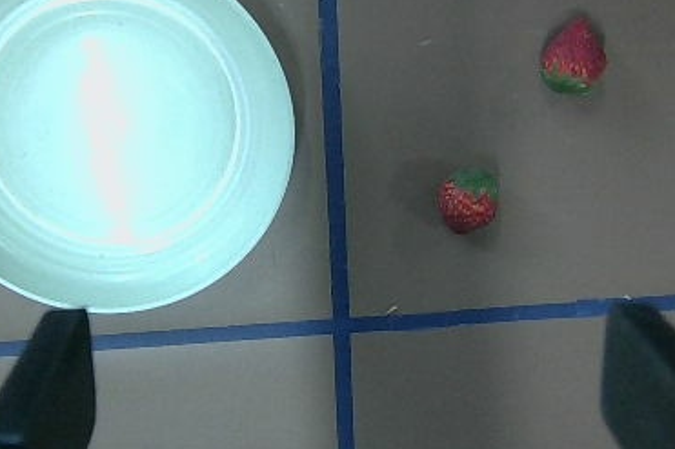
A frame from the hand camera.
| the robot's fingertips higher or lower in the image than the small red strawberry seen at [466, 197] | Lower |
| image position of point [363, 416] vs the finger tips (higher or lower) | Lower |
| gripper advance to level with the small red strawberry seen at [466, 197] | 28.5 cm |
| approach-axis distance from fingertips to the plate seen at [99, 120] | 29.0 cm |
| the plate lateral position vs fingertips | Left: 11.7 cm |
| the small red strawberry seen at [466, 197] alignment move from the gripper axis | Right: 7.7 cm, down: 6.3 cm |
